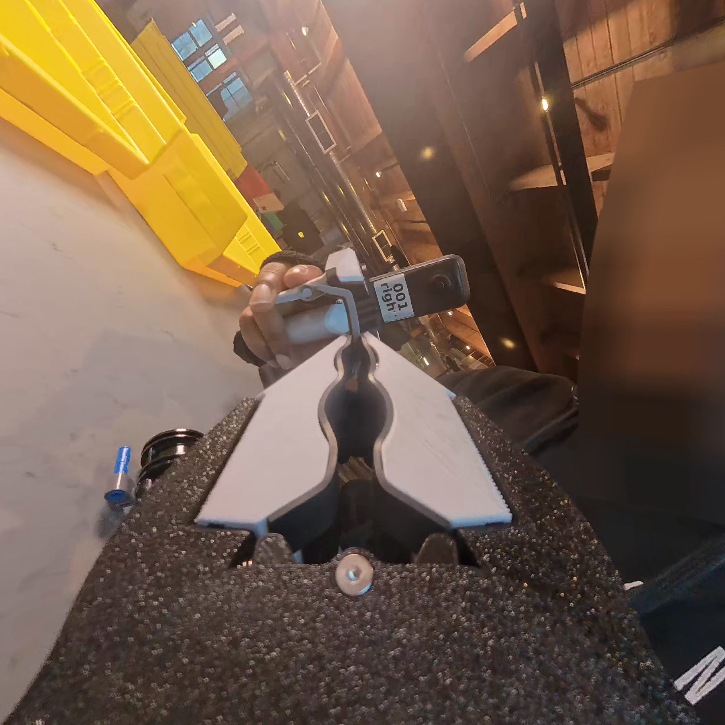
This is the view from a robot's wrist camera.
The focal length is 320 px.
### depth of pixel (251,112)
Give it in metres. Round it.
4.60

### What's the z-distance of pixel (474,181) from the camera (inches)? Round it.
144

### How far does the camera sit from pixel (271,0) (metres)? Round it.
4.24

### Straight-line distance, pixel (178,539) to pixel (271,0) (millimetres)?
6349

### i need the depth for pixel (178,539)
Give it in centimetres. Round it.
6

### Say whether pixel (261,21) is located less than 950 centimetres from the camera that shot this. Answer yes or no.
Yes

